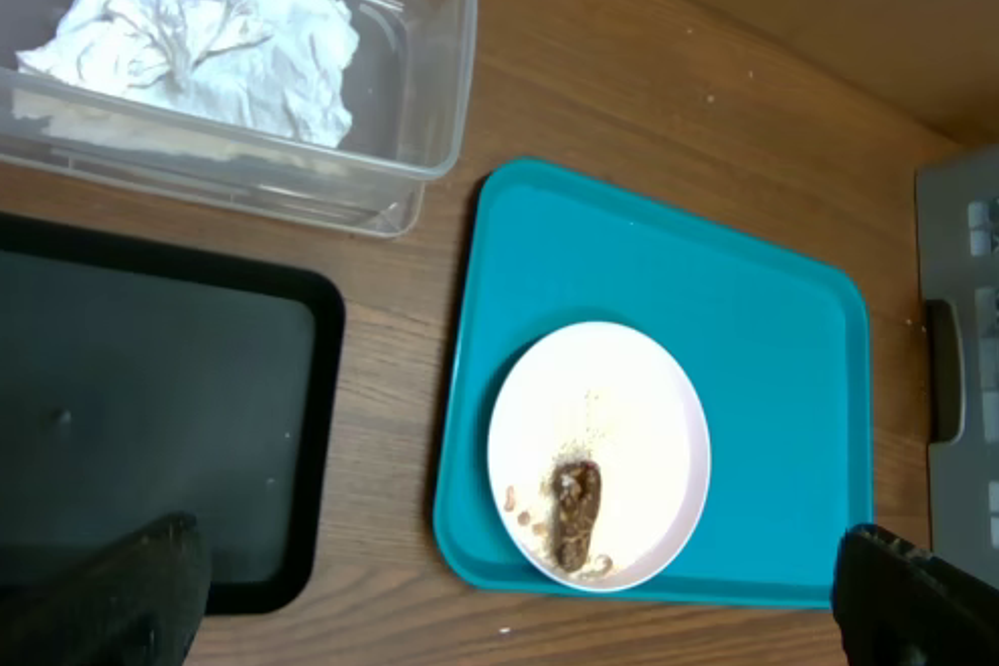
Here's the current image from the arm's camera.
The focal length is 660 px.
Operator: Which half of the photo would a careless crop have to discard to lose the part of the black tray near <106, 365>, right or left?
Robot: Left.
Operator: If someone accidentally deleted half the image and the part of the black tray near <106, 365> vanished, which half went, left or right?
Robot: Left.
